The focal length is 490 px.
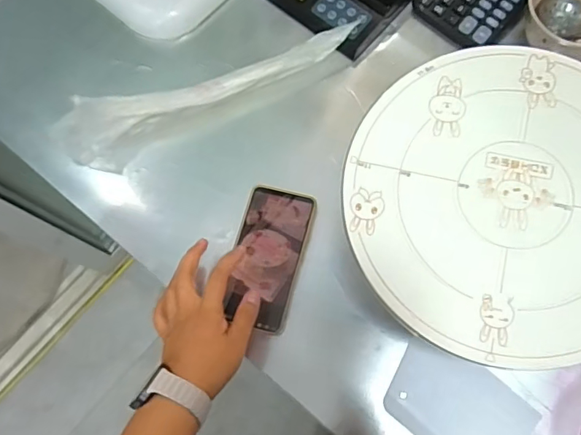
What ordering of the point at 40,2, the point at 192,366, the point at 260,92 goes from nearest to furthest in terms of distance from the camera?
the point at 192,366 < the point at 260,92 < the point at 40,2

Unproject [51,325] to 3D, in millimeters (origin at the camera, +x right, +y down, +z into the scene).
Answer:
(-647, 302, 1400)

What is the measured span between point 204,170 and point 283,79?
147mm

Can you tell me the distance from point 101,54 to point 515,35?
0.597 metres

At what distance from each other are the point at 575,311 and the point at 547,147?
147mm

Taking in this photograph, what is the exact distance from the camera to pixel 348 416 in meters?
0.506

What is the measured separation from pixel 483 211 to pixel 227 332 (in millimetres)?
260

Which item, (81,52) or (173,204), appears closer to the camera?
(173,204)

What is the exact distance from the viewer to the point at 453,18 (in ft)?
2.058

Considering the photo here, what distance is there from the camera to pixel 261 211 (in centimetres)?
57.0

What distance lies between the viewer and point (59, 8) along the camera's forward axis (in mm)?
764

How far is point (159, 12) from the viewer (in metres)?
0.714

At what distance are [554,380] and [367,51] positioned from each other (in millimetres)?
452

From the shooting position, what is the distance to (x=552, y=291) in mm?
375

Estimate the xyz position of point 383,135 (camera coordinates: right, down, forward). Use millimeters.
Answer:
(85, -72, 436)

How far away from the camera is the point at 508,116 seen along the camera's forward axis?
17.02 inches

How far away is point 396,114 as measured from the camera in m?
0.442

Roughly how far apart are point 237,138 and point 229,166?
0.036 m

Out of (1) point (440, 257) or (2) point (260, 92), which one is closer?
(1) point (440, 257)

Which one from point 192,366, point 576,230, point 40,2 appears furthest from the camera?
point 40,2

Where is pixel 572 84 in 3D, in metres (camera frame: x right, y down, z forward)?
(0.261, -0.122, 0.436)

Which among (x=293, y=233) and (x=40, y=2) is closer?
(x=293, y=233)

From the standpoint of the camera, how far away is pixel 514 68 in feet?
1.469
